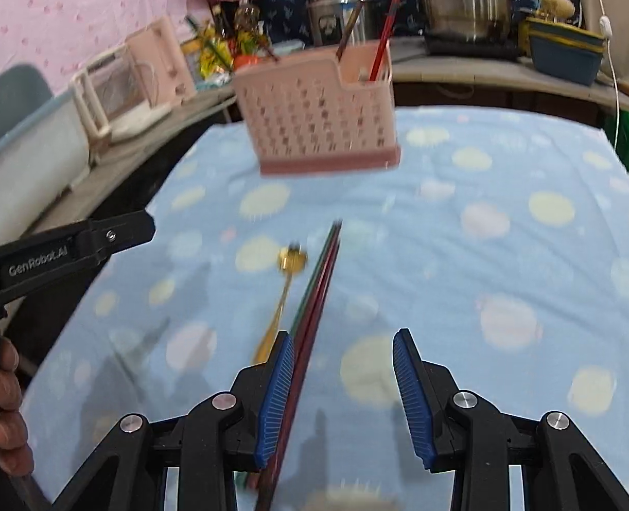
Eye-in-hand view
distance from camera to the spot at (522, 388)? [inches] Approximately 6.1 in
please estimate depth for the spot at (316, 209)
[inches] Approximately 13.1 in
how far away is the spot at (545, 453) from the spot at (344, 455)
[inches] Approximately 5.3 in
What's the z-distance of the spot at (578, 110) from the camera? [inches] Approximately 21.4 in
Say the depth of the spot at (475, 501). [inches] Approximately 1.6 in
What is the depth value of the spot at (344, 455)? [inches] Approximately 6.2 in
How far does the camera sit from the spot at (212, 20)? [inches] Approximately 38.4 in
